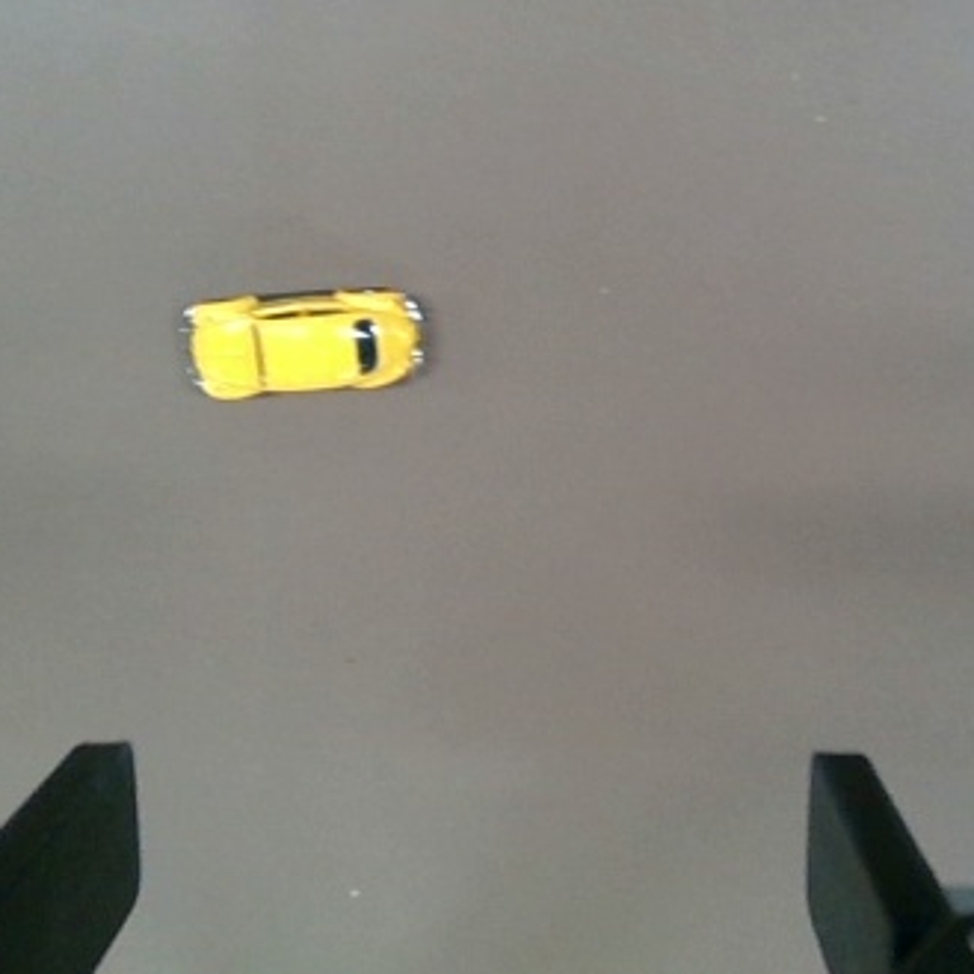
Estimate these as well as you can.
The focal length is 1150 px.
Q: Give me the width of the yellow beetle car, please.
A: around 4.4 cm
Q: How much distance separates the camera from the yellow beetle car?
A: around 51.6 cm
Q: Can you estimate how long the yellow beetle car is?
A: around 11.3 cm
